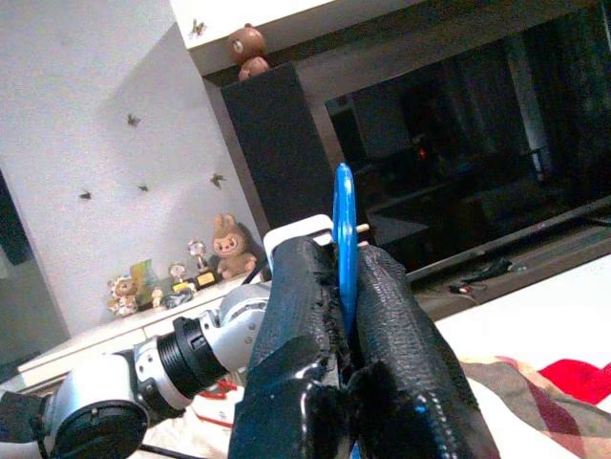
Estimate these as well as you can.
Query: Tell me how far into the scene point <83, 442> sits, measured from the camera. Use m. Number only.
Result: 0.264
Query: How far away does point <497, 345> sit from the point where this was shot in m? Number only.
Result: 0.620
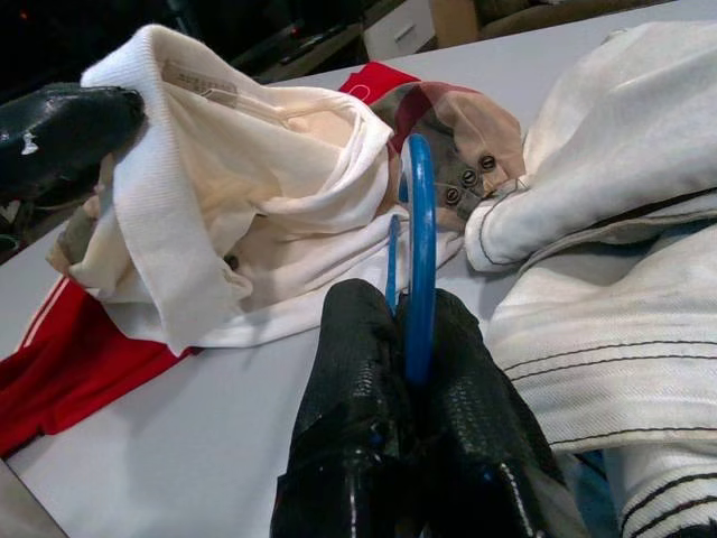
Query: Tell me how far into the scene point <183, 220> sits, measured from the camera. Use m. Number only.
Result: 0.200
Query: How far away does point <680, 381> sit from the point where this was shot in m? Number only.
Result: 0.122
